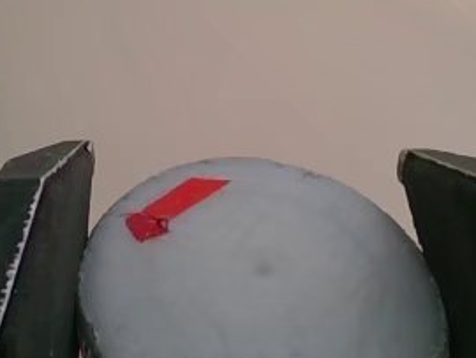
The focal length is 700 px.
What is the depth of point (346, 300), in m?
0.081
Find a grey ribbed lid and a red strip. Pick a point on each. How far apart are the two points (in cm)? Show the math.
Grey ribbed lid: at (268, 332), depth: about 7.7 cm
Red strip: at (147, 224), depth: about 8.9 cm
Difference in the image plane: about 1.7 cm
Depth difference = 8.9 - 7.7 = 1.2 cm
Distance = sqrt(difference in the image plane^2 + depth difference^2) = sqrt(1.7^2 + 1.2^2) = 2.1 cm
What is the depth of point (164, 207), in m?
0.091
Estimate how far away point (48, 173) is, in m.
0.081
